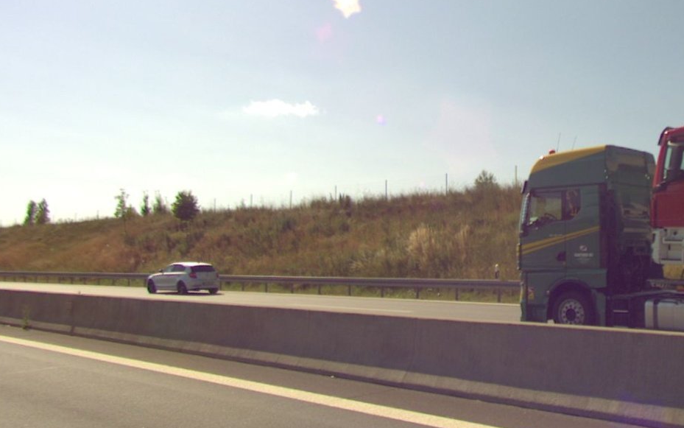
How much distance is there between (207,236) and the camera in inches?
2047

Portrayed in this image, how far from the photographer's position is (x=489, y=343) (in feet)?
24.3

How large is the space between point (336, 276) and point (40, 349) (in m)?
25.4

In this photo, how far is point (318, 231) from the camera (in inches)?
1765

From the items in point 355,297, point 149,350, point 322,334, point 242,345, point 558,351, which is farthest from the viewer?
point 355,297

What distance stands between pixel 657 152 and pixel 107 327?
34.3ft

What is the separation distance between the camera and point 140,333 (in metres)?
13.1

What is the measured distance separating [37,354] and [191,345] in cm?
256

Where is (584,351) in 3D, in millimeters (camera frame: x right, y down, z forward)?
(2251, 1242, 6550)

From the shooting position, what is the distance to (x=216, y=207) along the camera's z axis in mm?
60258

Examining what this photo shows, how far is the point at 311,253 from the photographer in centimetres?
4246

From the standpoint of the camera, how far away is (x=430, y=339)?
8.02 meters

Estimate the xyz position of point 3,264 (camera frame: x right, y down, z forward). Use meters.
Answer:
(-30.63, 4.61, 73.61)

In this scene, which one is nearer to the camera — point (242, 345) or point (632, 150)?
point (242, 345)

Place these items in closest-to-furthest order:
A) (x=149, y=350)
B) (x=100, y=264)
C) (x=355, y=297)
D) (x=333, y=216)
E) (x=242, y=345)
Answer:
(x=242, y=345) < (x=149, y=350) < (x=355, y=297) < (x=333, y=216) < (x=100, y=264)

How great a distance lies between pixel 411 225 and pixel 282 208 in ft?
55.1

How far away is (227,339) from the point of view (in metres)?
11.1

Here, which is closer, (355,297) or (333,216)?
(355,297)

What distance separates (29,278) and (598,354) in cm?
5645

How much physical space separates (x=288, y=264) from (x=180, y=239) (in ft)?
57.4

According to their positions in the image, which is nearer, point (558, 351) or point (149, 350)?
point (558, 351)

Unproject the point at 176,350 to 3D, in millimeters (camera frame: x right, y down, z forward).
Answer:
(-2527, 2073, 11951)

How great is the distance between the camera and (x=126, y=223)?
229 ft
